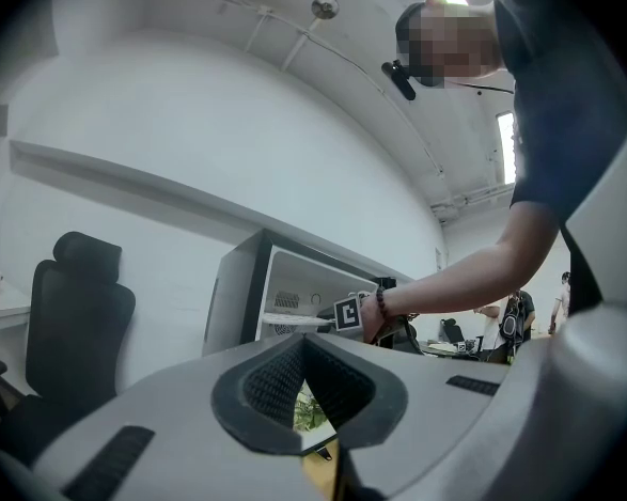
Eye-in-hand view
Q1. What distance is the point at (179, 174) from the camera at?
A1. Estimated at 0.579 metres.

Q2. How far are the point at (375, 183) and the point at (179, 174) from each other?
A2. It comes to 1.642 metres.

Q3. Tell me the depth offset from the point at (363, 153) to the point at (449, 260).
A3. The point at (449, 260) is 1.286 metres farther back.

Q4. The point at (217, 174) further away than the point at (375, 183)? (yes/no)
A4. no

